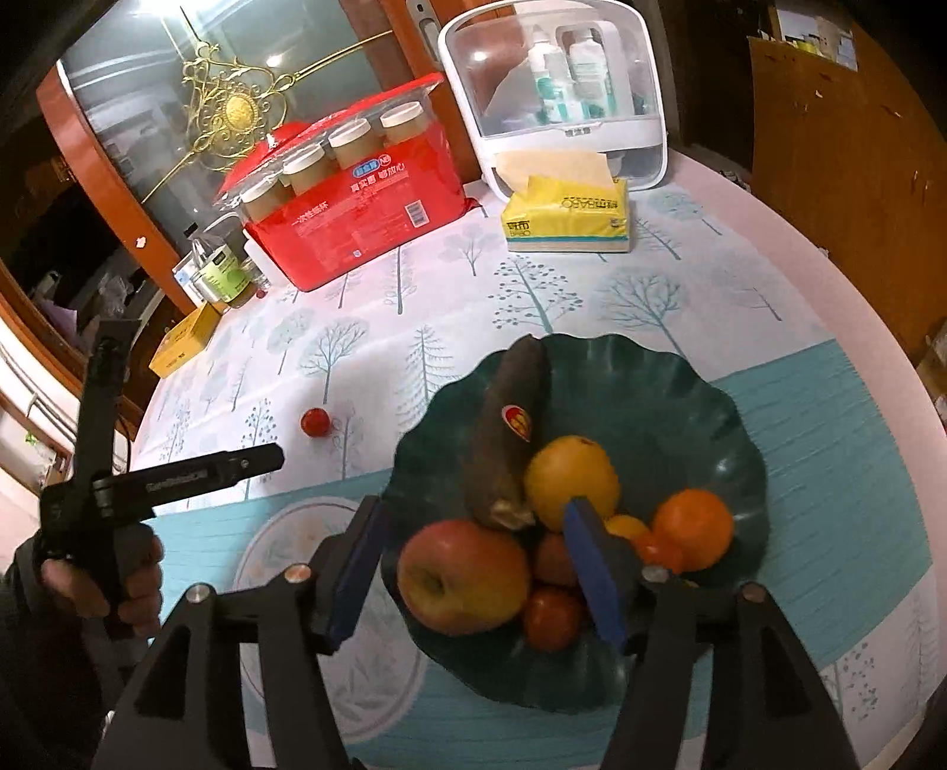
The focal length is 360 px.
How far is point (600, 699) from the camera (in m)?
0.13
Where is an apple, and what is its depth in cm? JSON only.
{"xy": [462, 578], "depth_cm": 15.3}
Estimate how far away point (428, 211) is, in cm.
44.2
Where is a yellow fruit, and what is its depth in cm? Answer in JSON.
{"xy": [572, 479], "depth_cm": 17.2}
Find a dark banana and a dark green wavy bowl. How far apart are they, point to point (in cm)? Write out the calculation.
Dark banana: at (509, 432), depth ≈ 21.1 cm
Dark green wavy bowl: at (693, 382), depth ≈ 20.9 cm
Offset in the image plane ≈ 13.0 cm
Depth offset = 21.1 - 20.9 = 0.2 cm
Straight-line distance = sqrt(offset in the image plane^2 + depth offset^2) = sqrt(13.0^2 + 0.2^2) = 13.0 cm
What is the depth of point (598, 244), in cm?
33.2
